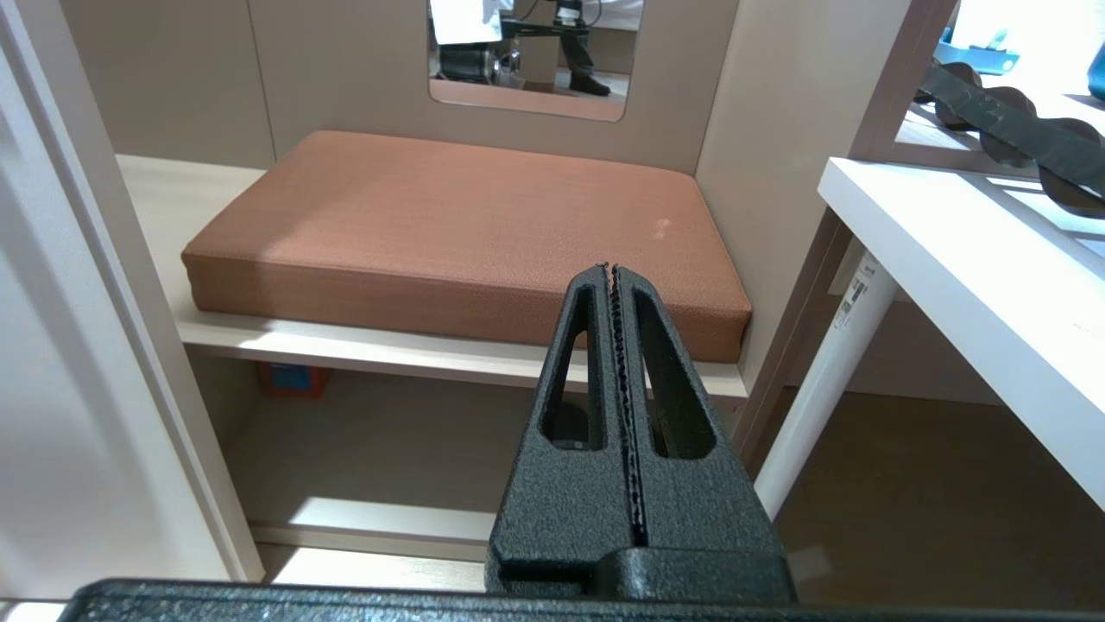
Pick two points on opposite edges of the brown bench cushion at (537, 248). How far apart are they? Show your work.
Actual span ≈ 66.5 cm
Edges: (217, 215), (733, 269)
Span in the image = √((733 − 217)² + (269 − 215)²) = 519 px
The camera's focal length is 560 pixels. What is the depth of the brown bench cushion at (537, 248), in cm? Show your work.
Depth = focal length × actual span / span in the image = 560 × 66.5 / 519 = 71.8 cm
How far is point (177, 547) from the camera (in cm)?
71.4
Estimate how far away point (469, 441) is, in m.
1.014
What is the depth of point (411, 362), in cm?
65.6
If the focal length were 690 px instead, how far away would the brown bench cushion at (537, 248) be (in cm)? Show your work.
Depth = focal length × actual span / span in the image = 690 × 66.5 / 519 = 88.4 cm
